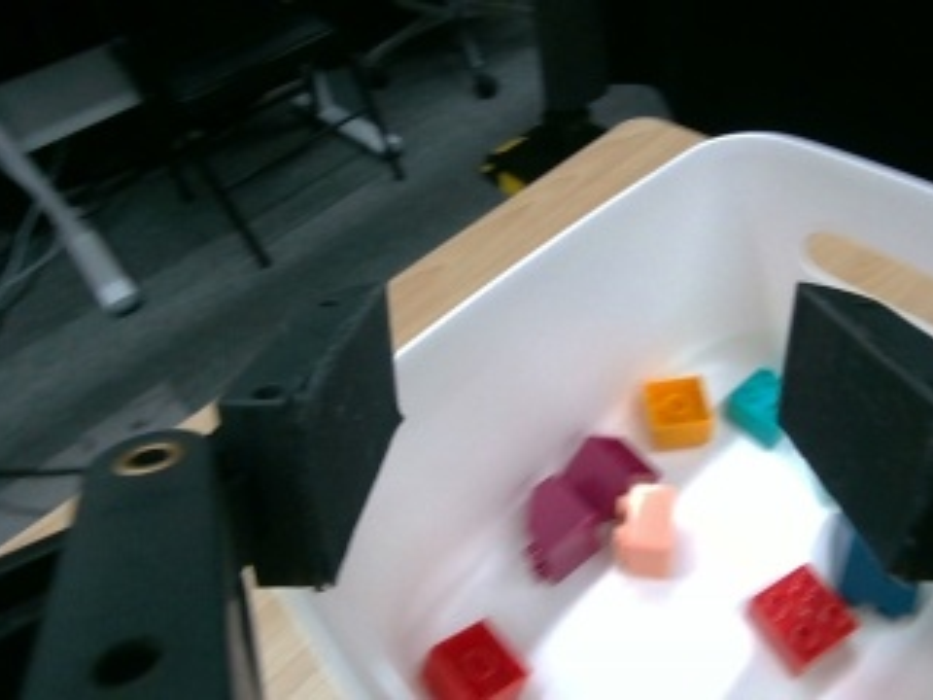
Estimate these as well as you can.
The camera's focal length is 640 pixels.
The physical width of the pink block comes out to 0.03 m.
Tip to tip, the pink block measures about 0.04 m.
